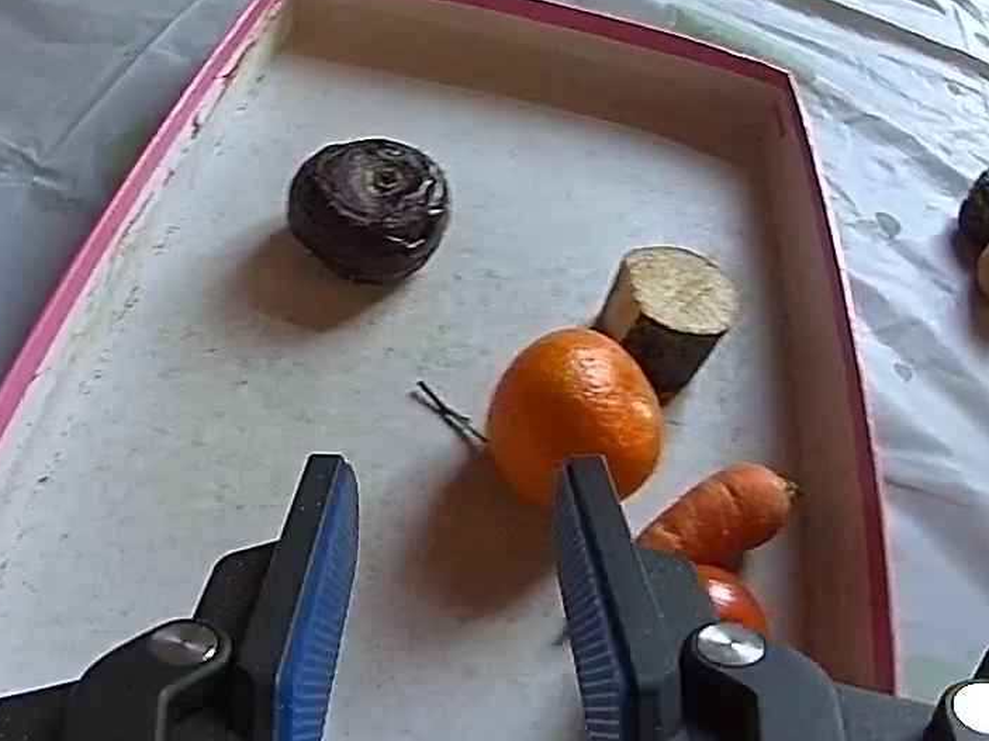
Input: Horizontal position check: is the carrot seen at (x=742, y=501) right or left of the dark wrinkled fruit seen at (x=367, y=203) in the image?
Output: right
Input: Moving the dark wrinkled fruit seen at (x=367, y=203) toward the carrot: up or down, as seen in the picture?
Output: down
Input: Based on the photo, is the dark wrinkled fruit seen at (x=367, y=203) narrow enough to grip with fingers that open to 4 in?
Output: yep
